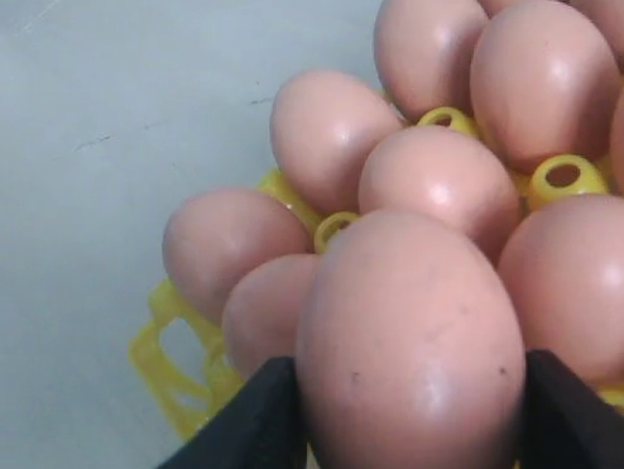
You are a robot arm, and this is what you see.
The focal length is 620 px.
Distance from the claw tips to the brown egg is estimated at 2.9 cm.
